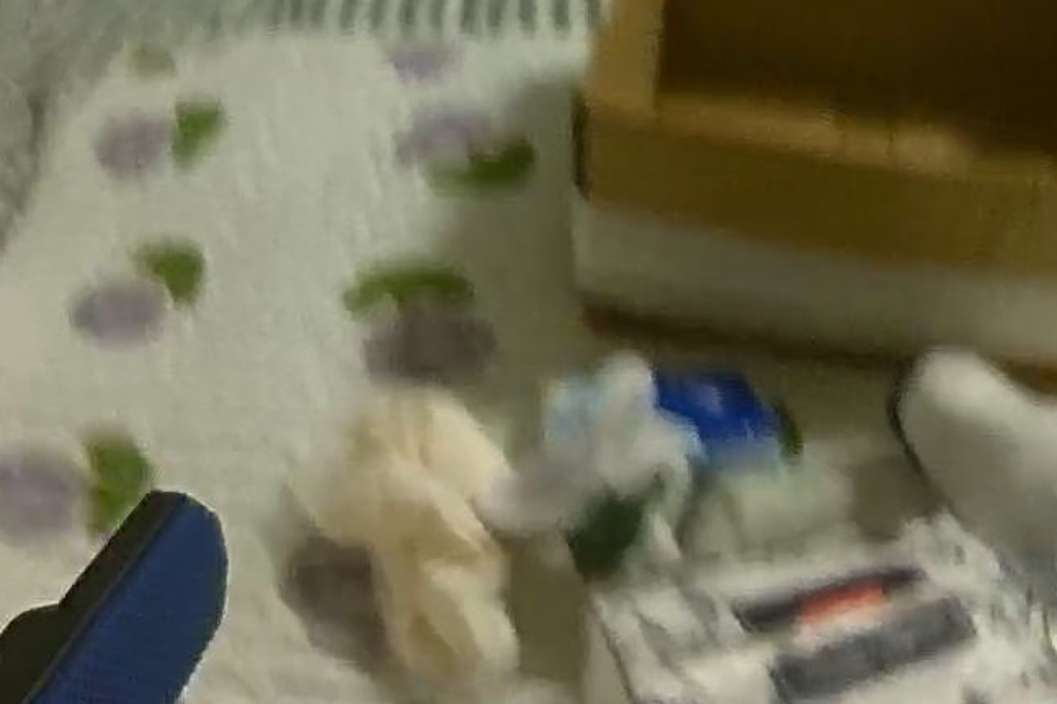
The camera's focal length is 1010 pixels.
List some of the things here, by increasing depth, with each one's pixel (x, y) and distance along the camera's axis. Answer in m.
cream plush toy: [409, 479], 0.287 m
blue package: [727, 418], 0.326 m

